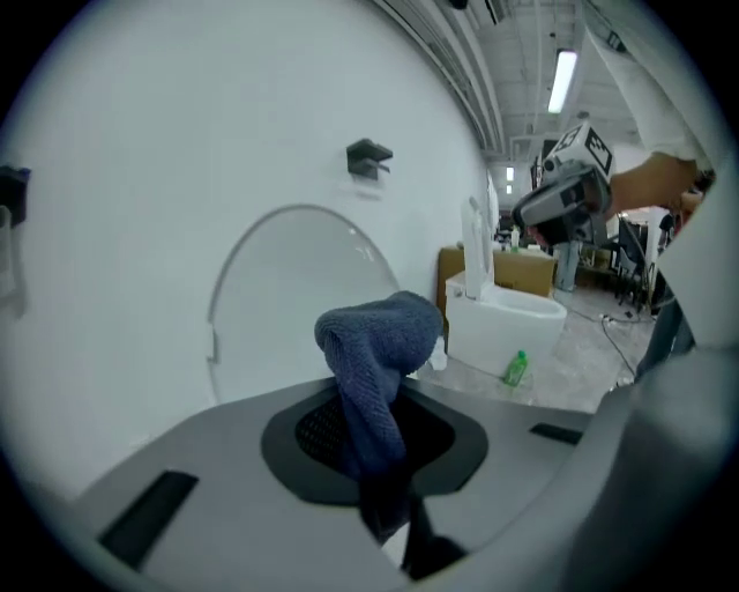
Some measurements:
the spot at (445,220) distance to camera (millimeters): 1330
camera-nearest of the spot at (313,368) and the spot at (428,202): spot at (313,368)
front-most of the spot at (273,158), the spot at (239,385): spot at (239,385)
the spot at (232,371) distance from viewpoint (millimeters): 142
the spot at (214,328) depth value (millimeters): 133
